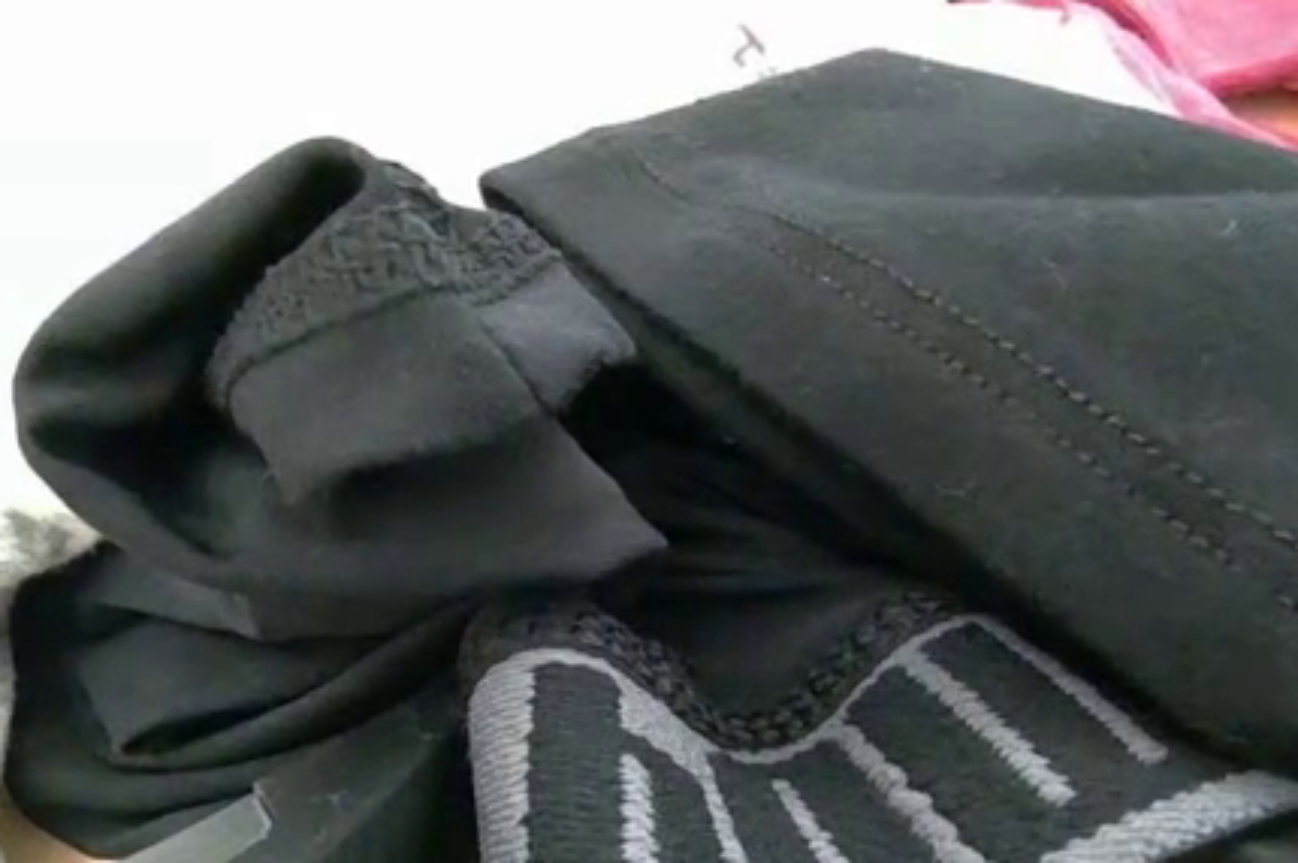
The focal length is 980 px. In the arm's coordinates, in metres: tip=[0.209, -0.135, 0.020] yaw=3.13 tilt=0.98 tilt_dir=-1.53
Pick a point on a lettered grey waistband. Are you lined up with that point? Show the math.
Lettered grey waistband: at (888, 810)
Where the gripper would land, going straight down: (745, 717)
Error right in the image ≈ 0.010 m
Error up in the image ≈ -0.022 m
Image right, in the arm's axes = (cos(yaw), sin(yaw)) = (cos(3.13), sin(3.13)) = (-1.000, 0.012)
Image up, in the arm's axes = (-sin(yaw), cos(yaw)) = (-0.012, -1.000)
Move = error right × image right + error up × image up = 0.010 × (-1.000, 0.012) + (-0.022) × (-0.012, -1.000) = (-0.010, 0.022) m
Target = tip + move = (0.209, -0.135) + (-0.010, 0.022) = (0.199, -0.113) m
Length of the move = √((-0.010)² + 0.022²) = 0.024 m
Lined up (within 0.02 m)? 0.024 ≥ 0.02, so no
